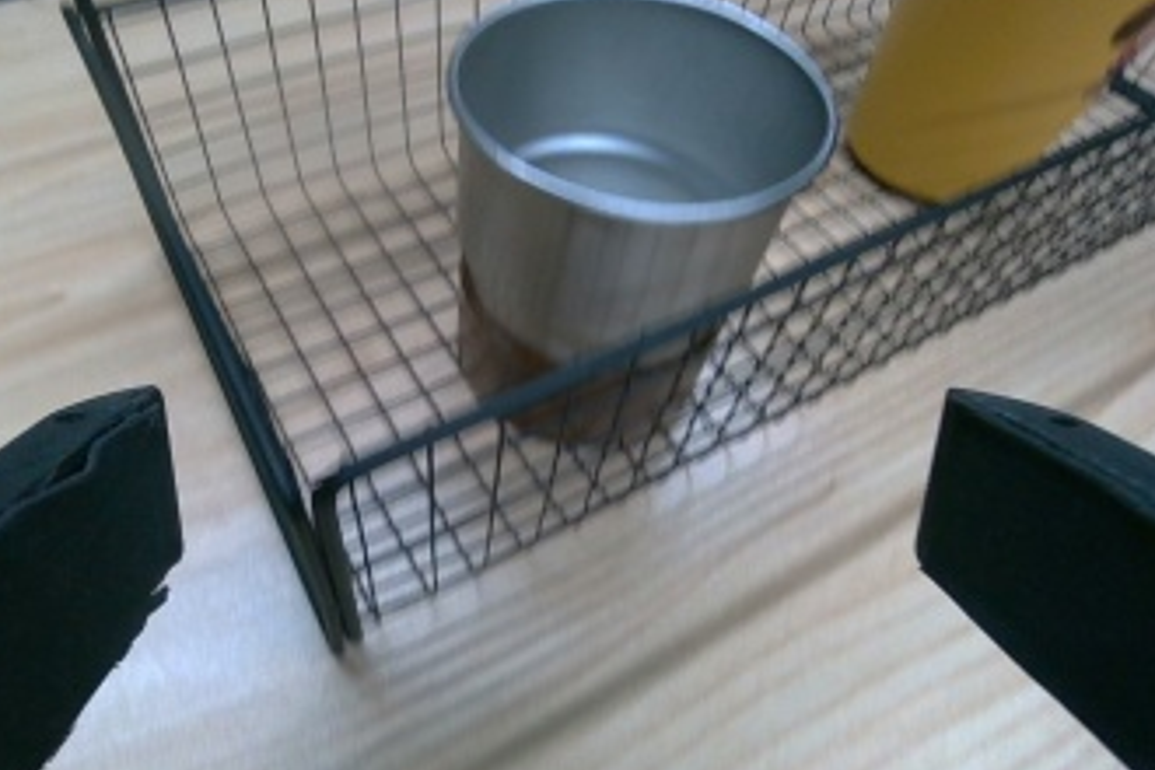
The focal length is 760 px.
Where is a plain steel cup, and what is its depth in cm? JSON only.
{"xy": [642, 103], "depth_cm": 19.5}
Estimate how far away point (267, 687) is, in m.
0.164
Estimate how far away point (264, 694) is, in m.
0.163
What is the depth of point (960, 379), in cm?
21.9
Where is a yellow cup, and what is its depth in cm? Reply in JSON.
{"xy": [1013, 22], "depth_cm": 20.5}
